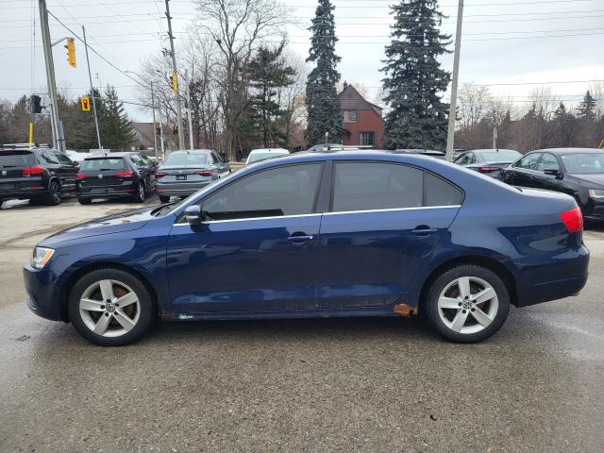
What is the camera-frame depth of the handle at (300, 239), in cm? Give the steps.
Edge pixels: (287, 238), (313, 239)
Real size across the view ≈ 18.3 cm
Size in pixels = sqrt((313 - 287)^2 + (239 - 238)^2) = 26 px
Focal length ≈ 450 px
Depth = focal length * real size / size in pixels = 450 * 18.3 / 26 = 316.7 cm
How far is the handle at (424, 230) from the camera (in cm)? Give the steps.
Edge pixels: (411, 230), (437, 230)
Real size across the view ≈ 18.4 cm
Size in pixels = 437 - 411 = 26 px
Depth = focal length * real size / size in pixels = 450 * 18.4 / 26 = 318.5 cm
